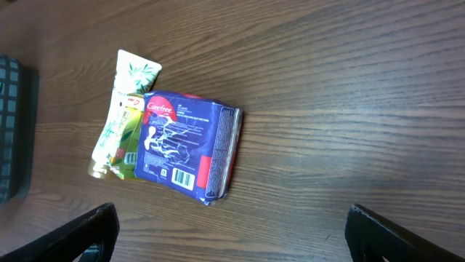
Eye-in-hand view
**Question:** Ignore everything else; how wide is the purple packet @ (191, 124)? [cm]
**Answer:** ~13.0 centimetres

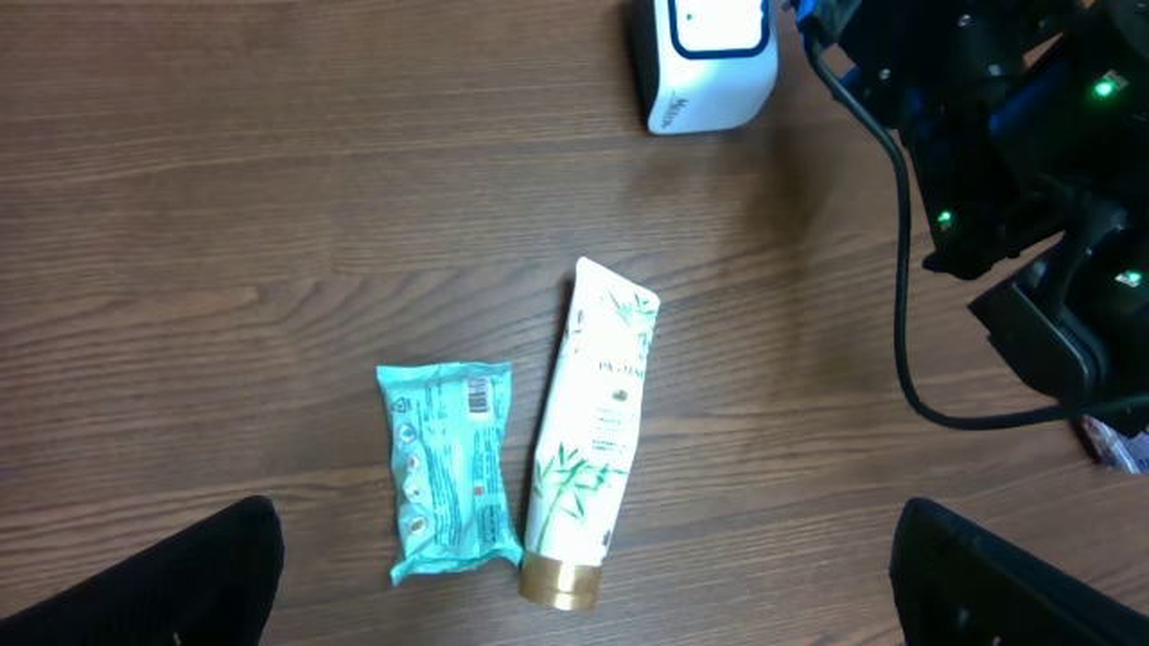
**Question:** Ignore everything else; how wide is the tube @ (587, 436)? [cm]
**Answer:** ~5.9 centimetres

